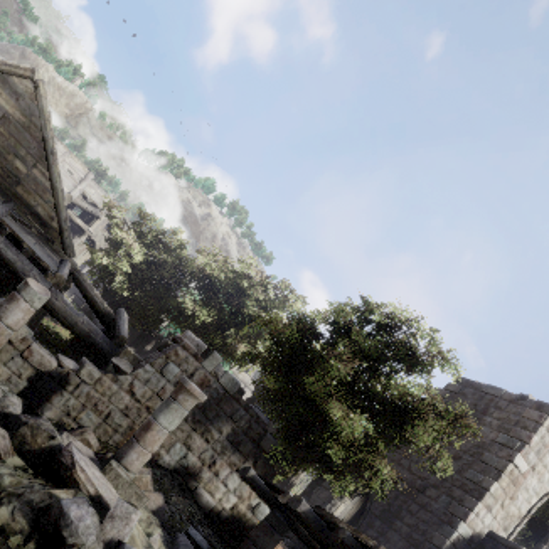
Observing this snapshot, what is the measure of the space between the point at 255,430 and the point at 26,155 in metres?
9.98

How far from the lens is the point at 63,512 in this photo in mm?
6826

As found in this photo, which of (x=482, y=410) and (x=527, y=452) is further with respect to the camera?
(x=482, y=410)

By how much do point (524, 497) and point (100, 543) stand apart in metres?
16.9

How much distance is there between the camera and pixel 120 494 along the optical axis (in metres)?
8.82

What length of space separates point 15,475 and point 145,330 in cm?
3289

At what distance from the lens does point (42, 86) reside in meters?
14.7

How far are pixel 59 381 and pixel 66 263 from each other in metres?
4.50

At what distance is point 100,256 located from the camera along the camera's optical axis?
24831mm

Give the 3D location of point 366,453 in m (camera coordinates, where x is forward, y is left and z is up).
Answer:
(13.48, -2.06, -4.33)

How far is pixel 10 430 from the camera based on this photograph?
8.62 m

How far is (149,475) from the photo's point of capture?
10070 mm

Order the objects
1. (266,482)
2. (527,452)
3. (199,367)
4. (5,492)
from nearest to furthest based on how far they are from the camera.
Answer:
(5,492) < (266,482) < (199,367) < (527,452)

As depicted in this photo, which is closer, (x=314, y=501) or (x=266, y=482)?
(x=266, y=482)

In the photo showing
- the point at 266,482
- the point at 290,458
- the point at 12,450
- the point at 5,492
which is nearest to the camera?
the point at 5,492

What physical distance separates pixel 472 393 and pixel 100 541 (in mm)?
18290

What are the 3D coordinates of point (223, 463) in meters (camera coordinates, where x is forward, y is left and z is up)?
(13.32, 1.37, -4.75)

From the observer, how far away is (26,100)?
1455cm

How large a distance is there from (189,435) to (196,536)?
2.97 m

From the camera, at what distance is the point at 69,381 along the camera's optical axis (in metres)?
11.3

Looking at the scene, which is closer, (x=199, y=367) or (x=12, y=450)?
(x=12, y=450)

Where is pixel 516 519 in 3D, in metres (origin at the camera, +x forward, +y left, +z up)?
(19.72, -7.81, -8.27)

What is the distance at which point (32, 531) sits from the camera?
687cm
